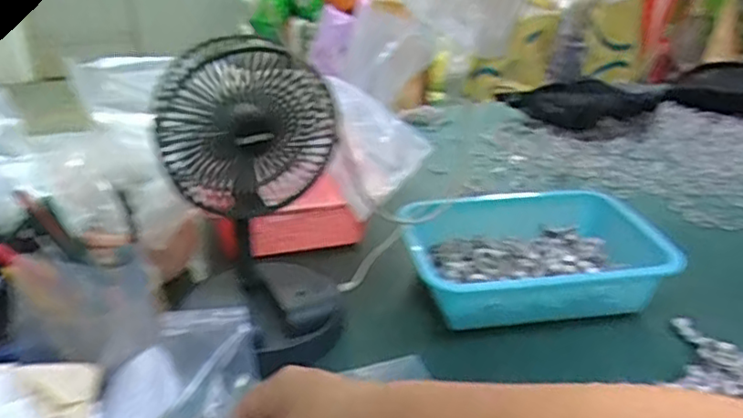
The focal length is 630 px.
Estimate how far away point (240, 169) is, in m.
0.547
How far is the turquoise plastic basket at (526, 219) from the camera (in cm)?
71.3
